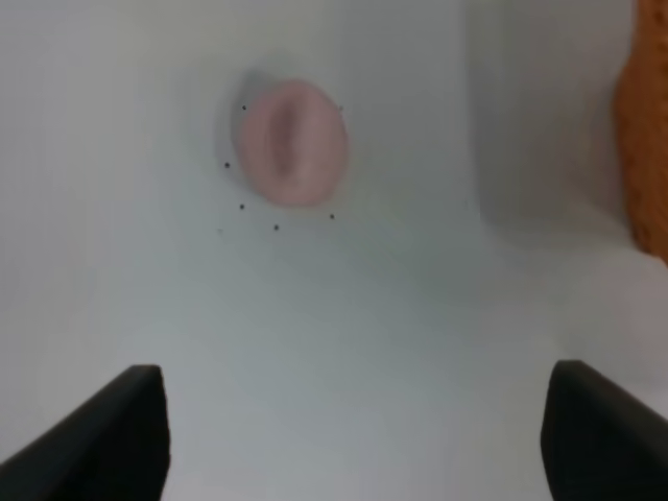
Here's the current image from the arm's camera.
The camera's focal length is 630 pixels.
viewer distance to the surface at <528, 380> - 40 centimetres
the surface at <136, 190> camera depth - 39 centimetres
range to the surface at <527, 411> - 39 centimetres
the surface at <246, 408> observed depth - 38 centimetres
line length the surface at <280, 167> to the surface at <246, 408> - 14 centimetres
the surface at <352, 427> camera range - 38 centimetres
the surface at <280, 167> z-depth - 36 centimetres
